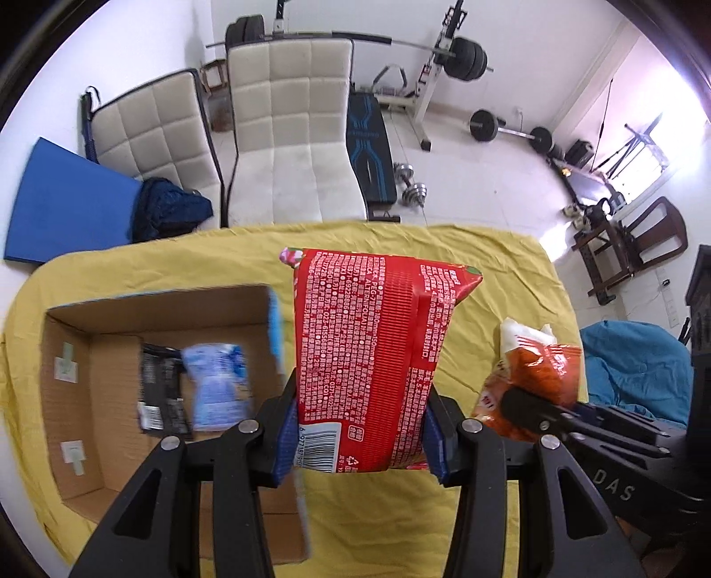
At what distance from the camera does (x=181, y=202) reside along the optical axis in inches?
25.39

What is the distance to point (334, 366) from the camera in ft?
0.290

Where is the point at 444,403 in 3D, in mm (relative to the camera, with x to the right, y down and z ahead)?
(33, 39, 96)

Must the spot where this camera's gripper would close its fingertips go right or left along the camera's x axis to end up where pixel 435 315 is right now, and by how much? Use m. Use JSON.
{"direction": "right", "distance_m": 0.026}

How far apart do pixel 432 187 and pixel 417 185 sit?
24.4 cm

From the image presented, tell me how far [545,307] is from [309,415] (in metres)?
0.450

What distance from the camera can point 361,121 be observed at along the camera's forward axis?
4.301 ft

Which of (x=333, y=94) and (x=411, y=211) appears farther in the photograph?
(x=411, y=211)

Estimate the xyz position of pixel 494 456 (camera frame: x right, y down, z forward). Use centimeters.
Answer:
(3.9, 4.4, 6.1)

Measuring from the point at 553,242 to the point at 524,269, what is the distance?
63.00 inches

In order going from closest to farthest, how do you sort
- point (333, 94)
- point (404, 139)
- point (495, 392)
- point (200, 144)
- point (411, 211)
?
point (495, 392), point (200, 144), point (333, 94), point (411, 211), point (404, 139)

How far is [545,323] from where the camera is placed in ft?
1.230

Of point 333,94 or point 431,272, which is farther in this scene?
point 333,94

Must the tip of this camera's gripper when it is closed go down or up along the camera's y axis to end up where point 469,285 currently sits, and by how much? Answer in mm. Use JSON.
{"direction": "up", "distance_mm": 41}

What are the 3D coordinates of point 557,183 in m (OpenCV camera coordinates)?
(1.839, -1.081, 1.833)

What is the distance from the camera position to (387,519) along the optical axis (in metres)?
0.257

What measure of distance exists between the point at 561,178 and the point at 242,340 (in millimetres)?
2880

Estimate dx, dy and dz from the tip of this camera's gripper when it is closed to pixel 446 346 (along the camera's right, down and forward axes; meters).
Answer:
(0.120, 0.026, 0.218)

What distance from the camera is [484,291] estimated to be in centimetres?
38.0

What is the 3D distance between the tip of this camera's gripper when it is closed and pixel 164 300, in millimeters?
202

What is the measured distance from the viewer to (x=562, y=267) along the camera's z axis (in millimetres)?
1466

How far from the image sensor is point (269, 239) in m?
0.354

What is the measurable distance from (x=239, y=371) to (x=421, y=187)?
1293 mm

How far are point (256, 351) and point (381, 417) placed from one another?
24.0 centimetres

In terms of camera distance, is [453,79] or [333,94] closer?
[333,94]

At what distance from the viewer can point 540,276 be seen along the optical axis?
0.413 m

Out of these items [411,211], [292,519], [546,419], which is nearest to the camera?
[546,419]
